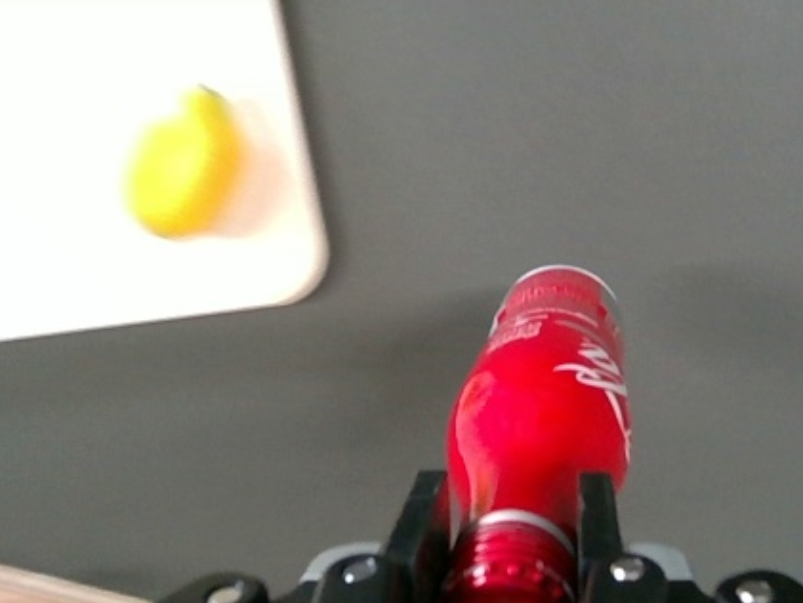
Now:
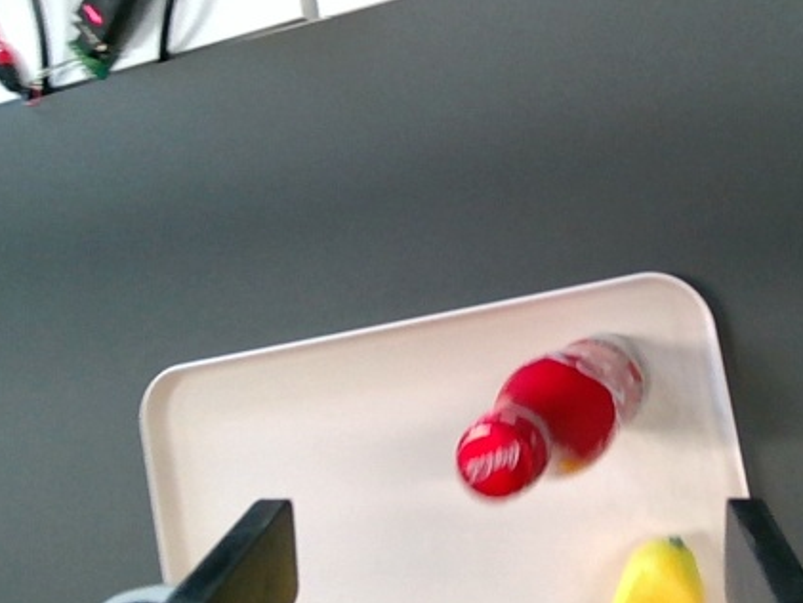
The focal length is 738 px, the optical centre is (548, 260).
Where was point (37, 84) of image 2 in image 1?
out of view
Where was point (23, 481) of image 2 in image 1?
out of view
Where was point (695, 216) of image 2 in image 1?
out of view
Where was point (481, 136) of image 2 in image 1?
out of view
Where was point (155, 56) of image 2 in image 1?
out of view
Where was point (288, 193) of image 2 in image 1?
out of view
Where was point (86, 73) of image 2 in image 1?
out of view
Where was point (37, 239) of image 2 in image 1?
out of view
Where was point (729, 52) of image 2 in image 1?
out of view
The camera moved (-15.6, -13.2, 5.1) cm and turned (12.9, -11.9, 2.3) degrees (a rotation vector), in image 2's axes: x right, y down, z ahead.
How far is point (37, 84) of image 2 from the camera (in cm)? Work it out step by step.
In image 1: out of view, so can't triangulate
Depth by eye ≈ 53.6 cm
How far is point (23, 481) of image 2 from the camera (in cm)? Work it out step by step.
In image 1: out of view, so can't triangulate
Depth by eye ≈ 51.9 cm
